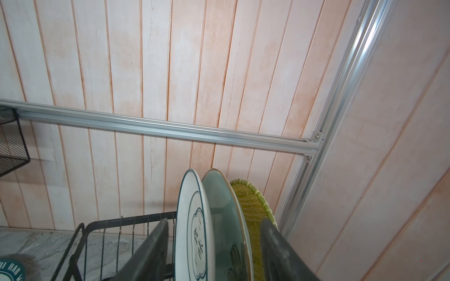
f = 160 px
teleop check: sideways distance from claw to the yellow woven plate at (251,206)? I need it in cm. Right: 6 cm
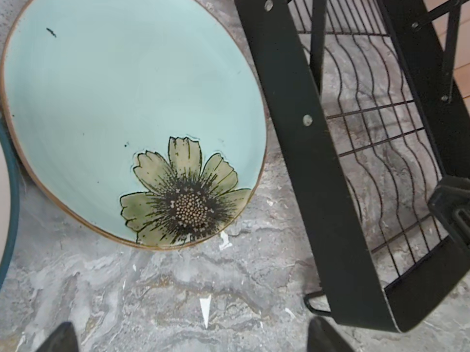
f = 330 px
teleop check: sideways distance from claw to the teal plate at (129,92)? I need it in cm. Left: 4 cm
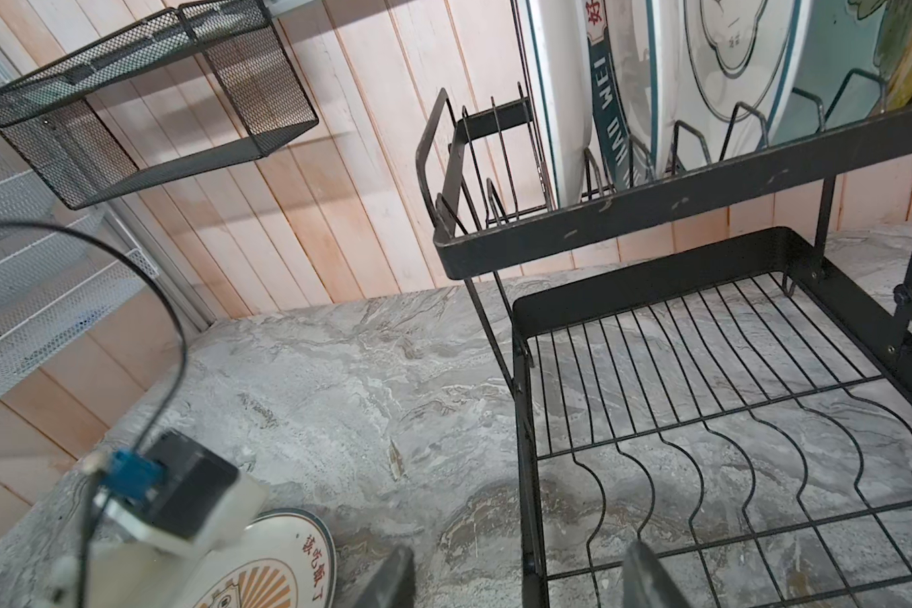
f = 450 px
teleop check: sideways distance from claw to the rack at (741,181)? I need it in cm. Right: 9 cm
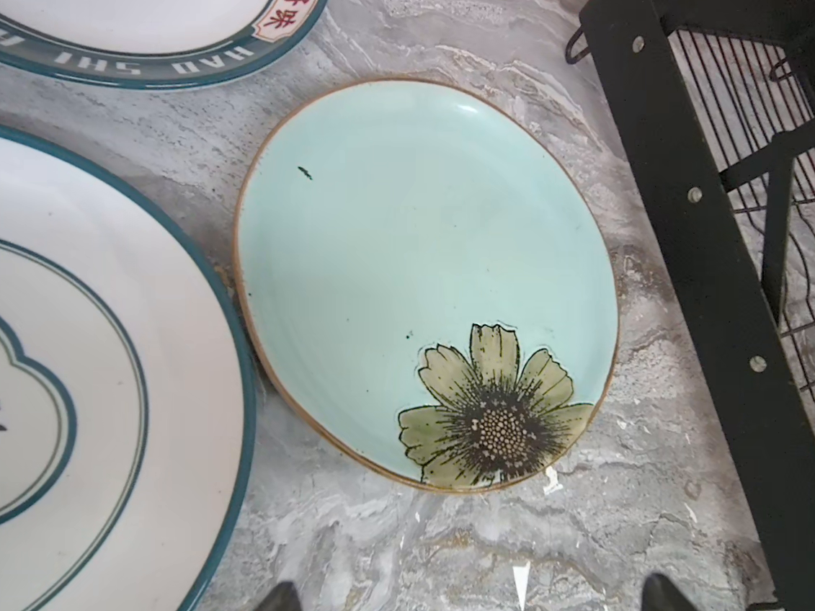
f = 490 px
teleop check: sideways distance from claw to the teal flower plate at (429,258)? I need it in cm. Left: 2 cm
